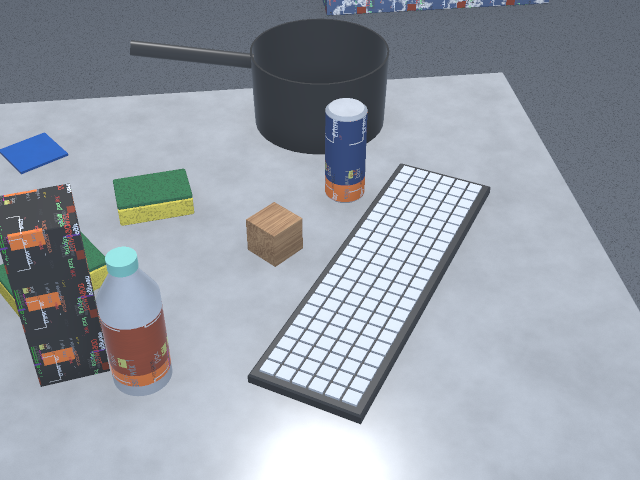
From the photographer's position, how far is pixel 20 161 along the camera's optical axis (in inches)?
49.50

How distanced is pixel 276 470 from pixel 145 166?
55.0 cm

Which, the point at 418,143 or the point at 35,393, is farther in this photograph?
the point at 418,143

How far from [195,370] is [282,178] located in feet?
1.191

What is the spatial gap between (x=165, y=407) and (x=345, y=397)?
18.6cm

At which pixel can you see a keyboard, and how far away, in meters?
(371, 294), 1.026 meters

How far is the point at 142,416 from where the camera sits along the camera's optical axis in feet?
2.988

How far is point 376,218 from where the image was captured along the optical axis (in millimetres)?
1135

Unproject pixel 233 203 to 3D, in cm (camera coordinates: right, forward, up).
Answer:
(-11.5, 118.8, 4.9)

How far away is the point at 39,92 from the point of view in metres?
2.922

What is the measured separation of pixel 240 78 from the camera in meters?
2.992

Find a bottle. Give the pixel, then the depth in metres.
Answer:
(133, 325), 0.867 metres

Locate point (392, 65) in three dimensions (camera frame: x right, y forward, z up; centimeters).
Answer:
(24.9, 306.0, 59.8)

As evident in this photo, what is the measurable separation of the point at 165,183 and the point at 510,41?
230.3 centimetres

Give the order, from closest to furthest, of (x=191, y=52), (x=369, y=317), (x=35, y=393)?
(x=35, y=393)
(x=369, y=317)
(x=191, y=52)

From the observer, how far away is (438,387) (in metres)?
0.940

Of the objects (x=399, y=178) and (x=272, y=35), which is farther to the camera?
(x=272, y=35)

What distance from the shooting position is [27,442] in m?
0.886

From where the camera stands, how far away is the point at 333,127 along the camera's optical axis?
1115mm
